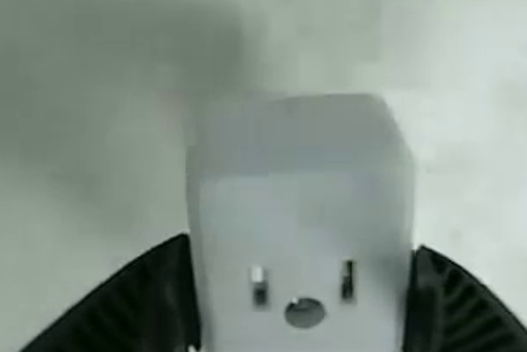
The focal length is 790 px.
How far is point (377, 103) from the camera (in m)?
0.122
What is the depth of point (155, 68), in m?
0.150
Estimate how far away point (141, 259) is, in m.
0.124
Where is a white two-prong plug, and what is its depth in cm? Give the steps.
Position in the image: (300, 182)
Edges: (195, 271), (408, 271)
Span in pixels = 408 − 195 = 213 px
Actual span ≈ 3.2 cm
Distance from the camera = focal length × actual span / span in pixels = 790 × 3.2 / 213 = 11.9 cm
